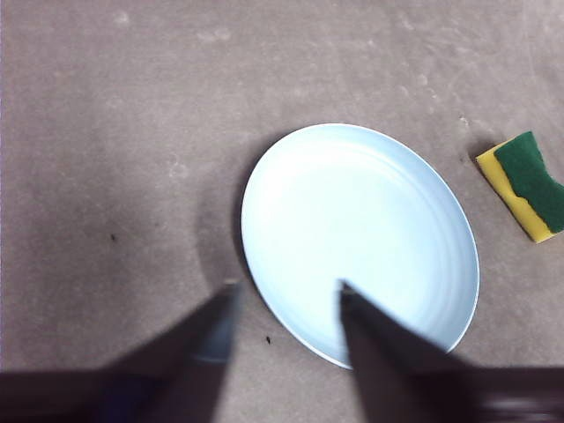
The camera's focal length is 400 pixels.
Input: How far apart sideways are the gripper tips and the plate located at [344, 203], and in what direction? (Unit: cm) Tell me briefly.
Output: Roughly 4.7 cm to the right.
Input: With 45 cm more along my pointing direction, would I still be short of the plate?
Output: No.
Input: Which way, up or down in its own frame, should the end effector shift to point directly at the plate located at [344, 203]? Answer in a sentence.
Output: It's down.
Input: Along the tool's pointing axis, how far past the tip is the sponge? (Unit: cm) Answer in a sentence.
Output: That'd be 27.4 cm.
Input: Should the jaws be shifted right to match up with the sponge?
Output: Yes.
